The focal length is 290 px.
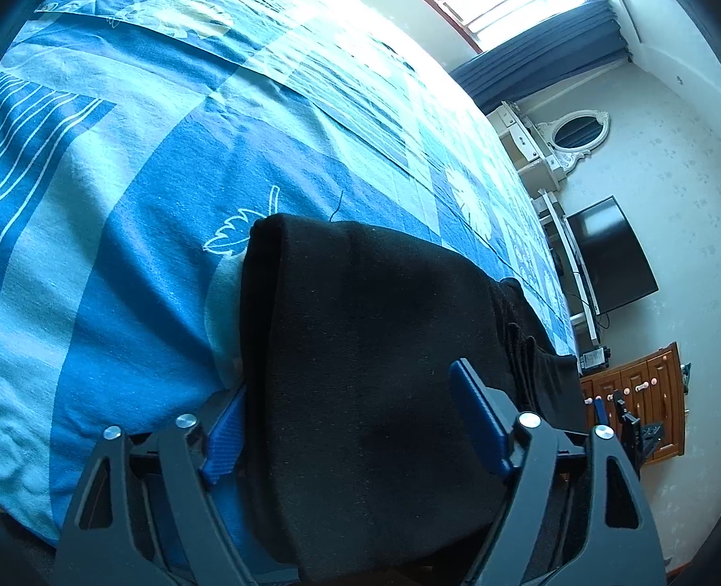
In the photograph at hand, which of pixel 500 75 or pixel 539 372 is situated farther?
pixel 500 75

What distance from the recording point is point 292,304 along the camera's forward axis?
0.309ft

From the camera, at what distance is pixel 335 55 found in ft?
0.901

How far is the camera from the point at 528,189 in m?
2.056

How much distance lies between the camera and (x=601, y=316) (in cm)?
136.0

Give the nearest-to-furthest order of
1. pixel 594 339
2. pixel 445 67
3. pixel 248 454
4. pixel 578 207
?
1. pixel 248 454
2. pixel 594 339
3. pixel 578 207
4. pixel 445 67

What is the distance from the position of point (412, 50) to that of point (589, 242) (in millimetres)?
1788

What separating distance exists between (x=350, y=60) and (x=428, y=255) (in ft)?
1.106

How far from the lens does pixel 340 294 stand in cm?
11.0

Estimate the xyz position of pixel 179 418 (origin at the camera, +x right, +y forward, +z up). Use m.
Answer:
(-0.055, 0.067, -0.038)

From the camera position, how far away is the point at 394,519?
9.7cm

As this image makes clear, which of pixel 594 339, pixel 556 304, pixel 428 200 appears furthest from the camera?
pixel 594 339

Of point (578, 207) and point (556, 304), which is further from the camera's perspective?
point (578, 207)

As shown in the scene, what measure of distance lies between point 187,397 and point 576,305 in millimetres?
2058

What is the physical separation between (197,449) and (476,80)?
3.339 meters

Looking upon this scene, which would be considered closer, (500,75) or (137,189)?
(137,189)

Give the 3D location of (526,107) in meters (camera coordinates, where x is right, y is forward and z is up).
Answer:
(1.959, 2.383, 2.171)

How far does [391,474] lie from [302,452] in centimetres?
4.6

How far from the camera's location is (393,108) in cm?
31.1

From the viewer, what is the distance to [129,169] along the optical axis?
3.26 inches

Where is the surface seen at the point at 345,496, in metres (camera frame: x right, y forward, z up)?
(-0.006, 0.090, -0.079)

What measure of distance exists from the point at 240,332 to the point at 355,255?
5.6cm

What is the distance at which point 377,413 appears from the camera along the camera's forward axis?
0.112 meters
